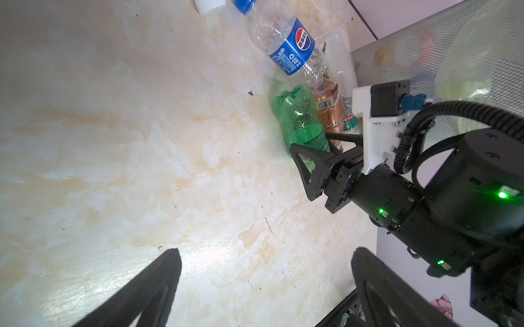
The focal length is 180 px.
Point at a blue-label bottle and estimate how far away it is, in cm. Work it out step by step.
Pixel: (291, 48)
Edges: (265, 51), (302, 25)
Apparent span = √((302 − 265)² + (51 − 25)²) = 45 px
Physical span ≈ 6.1 cm
Distance = focal length × physical span ÷ apparent span = 180 × 6.1 ÷ 45 = 24.4 cm
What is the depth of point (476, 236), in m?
0.141
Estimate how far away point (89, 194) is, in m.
0.155
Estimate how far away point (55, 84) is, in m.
0.140
